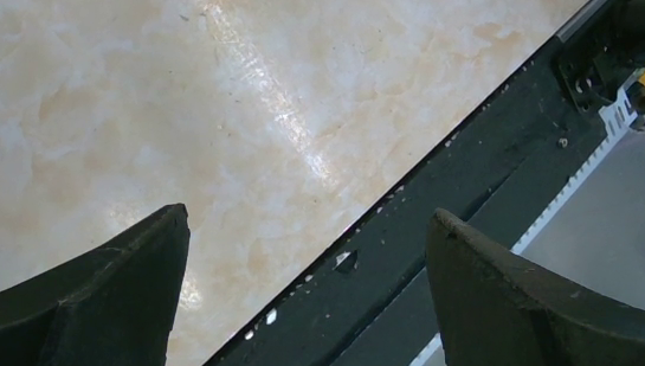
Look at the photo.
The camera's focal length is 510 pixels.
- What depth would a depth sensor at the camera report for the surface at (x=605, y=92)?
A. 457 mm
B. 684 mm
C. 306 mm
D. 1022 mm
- A.
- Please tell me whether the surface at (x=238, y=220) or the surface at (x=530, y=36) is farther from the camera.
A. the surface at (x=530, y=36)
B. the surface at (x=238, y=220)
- A.
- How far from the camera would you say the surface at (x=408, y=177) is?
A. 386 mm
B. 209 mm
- A.
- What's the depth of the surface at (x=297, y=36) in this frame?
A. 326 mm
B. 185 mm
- A.
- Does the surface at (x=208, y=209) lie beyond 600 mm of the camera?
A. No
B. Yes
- A.
